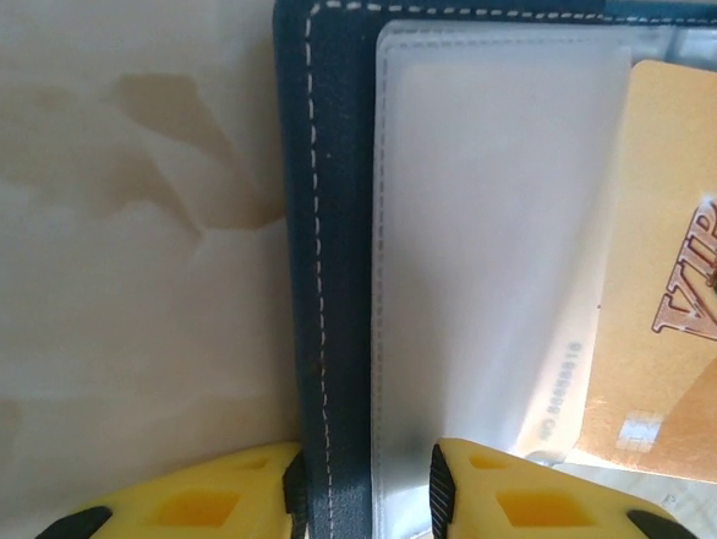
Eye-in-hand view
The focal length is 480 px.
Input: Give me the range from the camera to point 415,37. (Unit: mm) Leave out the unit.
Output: 66
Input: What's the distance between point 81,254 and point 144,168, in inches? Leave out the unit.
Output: 0.5
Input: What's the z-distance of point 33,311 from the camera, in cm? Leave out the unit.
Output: 6.1
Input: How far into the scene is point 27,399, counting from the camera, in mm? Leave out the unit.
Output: 65
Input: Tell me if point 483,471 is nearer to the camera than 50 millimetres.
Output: no
